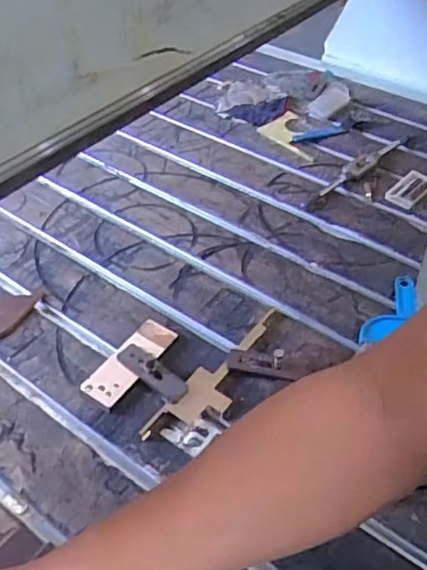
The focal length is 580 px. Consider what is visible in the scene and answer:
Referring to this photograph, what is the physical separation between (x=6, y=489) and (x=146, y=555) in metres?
0.320

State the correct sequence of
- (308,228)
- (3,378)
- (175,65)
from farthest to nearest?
(308,228) → (3,378) → (175,65)

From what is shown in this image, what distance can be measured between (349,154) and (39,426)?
2.346 ft

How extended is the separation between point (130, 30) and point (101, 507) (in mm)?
461

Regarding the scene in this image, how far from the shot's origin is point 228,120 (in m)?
1.129

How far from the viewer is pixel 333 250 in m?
0.884

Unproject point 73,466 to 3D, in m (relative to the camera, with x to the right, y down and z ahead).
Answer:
(-0.150, 0.195, 0.633)

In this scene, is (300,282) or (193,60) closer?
(193,60)

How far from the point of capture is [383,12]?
1.216m

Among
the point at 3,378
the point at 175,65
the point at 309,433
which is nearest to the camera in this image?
the point at 309,433

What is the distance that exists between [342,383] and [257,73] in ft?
3.387

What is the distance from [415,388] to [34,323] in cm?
56.4

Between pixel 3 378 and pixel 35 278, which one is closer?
pixel 3 378

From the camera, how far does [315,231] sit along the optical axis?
0.918m

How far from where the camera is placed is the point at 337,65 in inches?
51.38

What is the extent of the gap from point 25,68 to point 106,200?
1.735 feet

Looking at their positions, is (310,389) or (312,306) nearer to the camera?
(310,389)

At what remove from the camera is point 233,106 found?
1.158 meters

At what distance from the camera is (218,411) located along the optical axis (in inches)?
26.80

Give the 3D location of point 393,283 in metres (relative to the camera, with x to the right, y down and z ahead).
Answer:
(0.257, -0.002, 0.829)

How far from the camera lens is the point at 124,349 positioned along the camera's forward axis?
2.368 ft

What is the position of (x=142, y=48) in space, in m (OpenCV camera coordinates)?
(-0.066, -0.220, 0.531)

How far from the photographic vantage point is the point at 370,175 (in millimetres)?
1008
